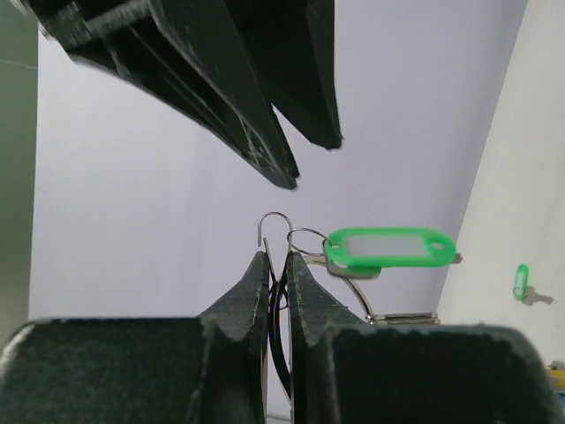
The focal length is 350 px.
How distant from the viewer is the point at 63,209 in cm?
78.1

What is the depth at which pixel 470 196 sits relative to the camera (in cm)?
65.2

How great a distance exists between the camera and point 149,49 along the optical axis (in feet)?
0.446

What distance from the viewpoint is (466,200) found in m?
0.685

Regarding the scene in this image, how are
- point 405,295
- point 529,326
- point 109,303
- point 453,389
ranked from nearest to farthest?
1. point 453,389
2. point 529,326
3. point 405,295
4. point 109,303

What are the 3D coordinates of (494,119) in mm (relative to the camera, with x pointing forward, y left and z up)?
(615, -380, 172)

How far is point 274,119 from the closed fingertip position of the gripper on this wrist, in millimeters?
58

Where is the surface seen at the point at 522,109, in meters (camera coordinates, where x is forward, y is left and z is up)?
(0.532, -0.372, 0.164)

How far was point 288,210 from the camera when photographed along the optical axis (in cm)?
72.7

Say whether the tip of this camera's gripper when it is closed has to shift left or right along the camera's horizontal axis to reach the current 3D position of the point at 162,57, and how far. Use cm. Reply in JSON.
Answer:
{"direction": "left", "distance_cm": 4.7}

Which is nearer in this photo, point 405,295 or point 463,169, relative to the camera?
point 463,169

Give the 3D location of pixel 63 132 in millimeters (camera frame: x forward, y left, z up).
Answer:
(745, 478, 179)

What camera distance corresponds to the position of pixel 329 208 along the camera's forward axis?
0.718 meters

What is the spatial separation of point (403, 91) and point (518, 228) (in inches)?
12.81

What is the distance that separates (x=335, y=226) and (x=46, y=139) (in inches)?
25.95

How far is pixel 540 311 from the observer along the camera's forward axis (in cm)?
41.2

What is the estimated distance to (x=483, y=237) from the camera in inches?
22.70

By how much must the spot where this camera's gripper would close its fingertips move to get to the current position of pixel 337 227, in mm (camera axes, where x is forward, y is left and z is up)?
(575, -114, -7)

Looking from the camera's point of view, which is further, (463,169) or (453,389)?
(463,169)

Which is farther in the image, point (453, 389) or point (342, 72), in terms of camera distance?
point (342, 72)

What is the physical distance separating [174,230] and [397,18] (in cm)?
61.4

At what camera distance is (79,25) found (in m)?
0.131

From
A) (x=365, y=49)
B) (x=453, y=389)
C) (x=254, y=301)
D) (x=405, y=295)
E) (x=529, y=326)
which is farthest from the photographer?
(x=405, y=295)

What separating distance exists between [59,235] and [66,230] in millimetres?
24

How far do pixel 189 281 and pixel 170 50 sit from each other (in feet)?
2.320

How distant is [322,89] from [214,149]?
60.5 cm

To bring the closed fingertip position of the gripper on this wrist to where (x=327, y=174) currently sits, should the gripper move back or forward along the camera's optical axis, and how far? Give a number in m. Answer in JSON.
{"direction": "forward", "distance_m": 0.555}
